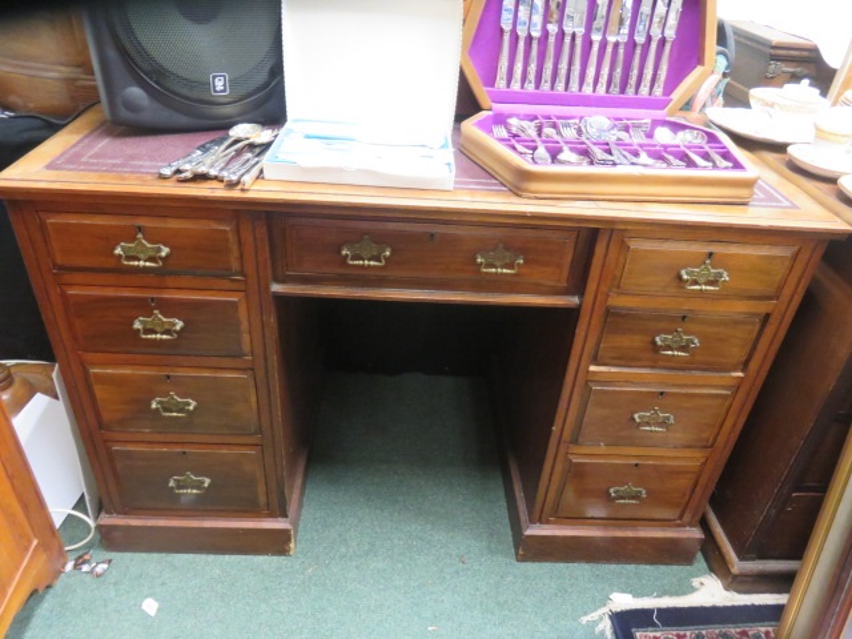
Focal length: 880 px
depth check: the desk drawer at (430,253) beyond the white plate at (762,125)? No
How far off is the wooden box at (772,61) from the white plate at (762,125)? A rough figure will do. Roughly 0.3 metres
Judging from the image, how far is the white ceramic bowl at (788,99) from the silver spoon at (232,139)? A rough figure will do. Roughly 1.1 metres
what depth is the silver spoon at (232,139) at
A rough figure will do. Roughly 1.6 metres
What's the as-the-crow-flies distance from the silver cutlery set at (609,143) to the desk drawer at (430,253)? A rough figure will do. Roughly 0.4 metres
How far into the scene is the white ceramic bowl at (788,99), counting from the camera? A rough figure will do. Roughly 1.7 metres
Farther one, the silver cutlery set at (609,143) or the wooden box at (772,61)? The wooden box
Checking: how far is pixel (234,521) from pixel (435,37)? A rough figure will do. Roughly 1.0 metres
